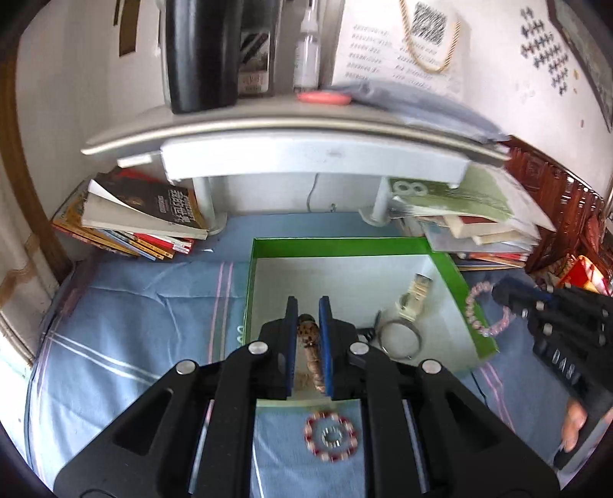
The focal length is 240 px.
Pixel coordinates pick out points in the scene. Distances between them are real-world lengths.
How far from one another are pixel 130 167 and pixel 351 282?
1.568 feet

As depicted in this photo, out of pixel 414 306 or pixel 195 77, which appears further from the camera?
pixel 414 306

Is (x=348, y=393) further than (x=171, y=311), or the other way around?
(x=171, y=311)

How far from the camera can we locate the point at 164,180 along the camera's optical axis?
1.330 ft

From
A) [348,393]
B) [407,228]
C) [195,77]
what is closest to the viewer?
[348,393]

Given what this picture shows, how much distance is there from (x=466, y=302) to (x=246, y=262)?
1.064 feet

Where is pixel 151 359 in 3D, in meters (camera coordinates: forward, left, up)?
(0.222, 0.196, -0.147)

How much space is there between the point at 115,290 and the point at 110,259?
0.083 meters

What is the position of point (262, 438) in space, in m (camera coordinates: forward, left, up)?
(0.177, 0.045, -0.201)

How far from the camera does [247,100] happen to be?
20.7cm

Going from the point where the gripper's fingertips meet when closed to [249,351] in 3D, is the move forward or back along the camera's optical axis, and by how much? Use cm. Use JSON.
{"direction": "back", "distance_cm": 5.7}

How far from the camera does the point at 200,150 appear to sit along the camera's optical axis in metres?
0.136

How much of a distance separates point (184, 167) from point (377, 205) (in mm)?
393

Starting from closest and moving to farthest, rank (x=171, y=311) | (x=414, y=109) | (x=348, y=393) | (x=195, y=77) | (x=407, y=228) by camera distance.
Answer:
(x=348, y=393) < (x=195, y=77) < (x=414, y=109) < (x=171, y=311) < (x=407, y=228)

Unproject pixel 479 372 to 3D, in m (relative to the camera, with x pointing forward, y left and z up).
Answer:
(0.223, -0.242, -0.181)

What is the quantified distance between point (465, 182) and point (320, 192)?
11.87 inches

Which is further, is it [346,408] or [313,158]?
[346,408]

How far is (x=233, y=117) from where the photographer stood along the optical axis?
5.75 inches

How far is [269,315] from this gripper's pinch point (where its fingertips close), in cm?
17.0

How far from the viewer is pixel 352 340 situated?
0.085 meters

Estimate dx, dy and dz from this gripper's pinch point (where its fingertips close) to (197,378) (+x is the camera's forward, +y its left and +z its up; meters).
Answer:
(-0.071, 0.034, -0.008)

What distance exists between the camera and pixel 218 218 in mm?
452

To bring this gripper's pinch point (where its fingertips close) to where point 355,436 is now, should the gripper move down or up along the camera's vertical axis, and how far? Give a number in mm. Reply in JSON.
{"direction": "down", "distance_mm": 166}

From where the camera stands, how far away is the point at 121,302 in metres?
0.274

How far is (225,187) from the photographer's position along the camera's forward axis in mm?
458

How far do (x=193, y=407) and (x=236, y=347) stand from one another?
22.6cm

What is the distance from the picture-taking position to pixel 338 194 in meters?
0.511
